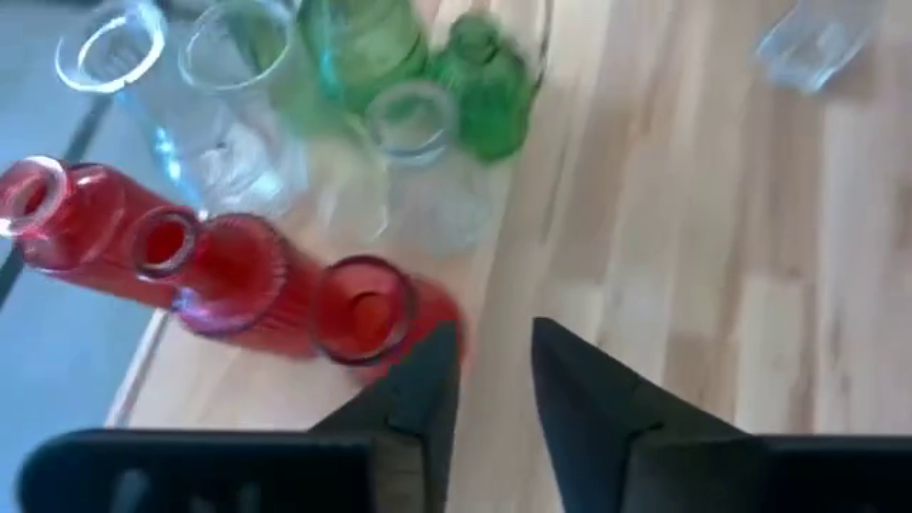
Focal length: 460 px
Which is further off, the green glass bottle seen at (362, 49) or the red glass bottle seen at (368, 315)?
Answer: green glass bottle
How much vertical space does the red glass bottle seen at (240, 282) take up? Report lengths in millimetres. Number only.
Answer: 170
